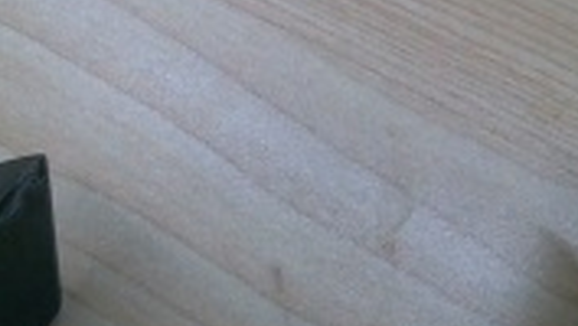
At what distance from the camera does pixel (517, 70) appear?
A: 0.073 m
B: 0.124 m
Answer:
B
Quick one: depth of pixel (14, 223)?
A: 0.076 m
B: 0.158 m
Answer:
A
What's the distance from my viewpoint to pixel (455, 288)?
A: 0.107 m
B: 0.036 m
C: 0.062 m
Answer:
A
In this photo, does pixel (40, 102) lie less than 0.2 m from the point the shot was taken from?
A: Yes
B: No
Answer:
A
